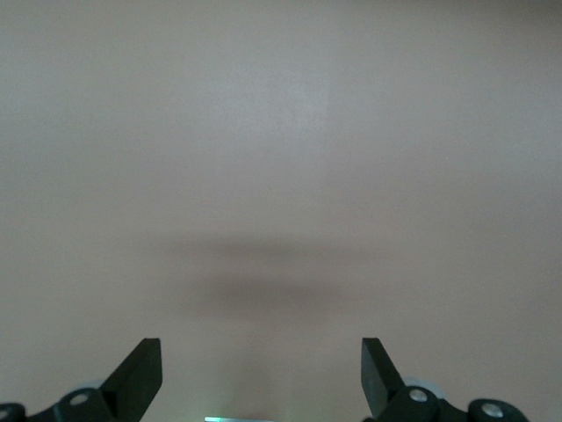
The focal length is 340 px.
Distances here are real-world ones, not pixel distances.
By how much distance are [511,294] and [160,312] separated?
67.3 centimetres

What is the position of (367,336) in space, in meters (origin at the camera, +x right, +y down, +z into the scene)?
(0.162, 0.235, 0.658)

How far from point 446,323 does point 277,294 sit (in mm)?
335

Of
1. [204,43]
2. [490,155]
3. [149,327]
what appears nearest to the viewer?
[204,43]

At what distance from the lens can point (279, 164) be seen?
23.58 inches

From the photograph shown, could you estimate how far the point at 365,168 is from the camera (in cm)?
60.3

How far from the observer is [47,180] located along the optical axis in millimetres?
596

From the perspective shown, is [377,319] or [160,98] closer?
[160,98]

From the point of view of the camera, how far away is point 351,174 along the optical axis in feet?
1.98

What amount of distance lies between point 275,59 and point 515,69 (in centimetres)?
41.2

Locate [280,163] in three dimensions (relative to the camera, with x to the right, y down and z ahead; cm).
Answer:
(-0.6, -8.9, 59.9)

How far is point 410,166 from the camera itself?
0.60 metres

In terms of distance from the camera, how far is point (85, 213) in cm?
60.7

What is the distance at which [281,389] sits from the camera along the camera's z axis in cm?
67.5

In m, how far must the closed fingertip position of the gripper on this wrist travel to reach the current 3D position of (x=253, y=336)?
0.52

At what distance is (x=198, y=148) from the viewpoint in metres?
0.59

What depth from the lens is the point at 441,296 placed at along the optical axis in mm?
647

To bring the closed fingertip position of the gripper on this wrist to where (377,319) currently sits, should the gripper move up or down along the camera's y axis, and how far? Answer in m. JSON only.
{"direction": "down", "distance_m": 0.139}

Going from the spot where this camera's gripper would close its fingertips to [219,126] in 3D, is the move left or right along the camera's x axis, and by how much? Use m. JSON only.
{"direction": "left", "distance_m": 0.099}

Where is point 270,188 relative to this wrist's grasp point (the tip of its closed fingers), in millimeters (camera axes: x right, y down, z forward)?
(-12, -109, 442)

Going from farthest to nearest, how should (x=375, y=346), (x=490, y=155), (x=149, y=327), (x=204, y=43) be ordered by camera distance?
(x=149, y=327)
(x=490, y=155)
(x=204, y=43)
(x=375, y=346)

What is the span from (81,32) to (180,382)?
65.4 centimetres

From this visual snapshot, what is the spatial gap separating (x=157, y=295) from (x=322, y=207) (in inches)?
13.75

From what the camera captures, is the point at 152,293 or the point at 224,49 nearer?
the point at 224,49

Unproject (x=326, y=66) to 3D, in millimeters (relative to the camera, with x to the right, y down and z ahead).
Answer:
(72, -250, 572)

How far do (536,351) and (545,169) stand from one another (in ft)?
1.18

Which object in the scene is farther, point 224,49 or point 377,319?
point 377,319
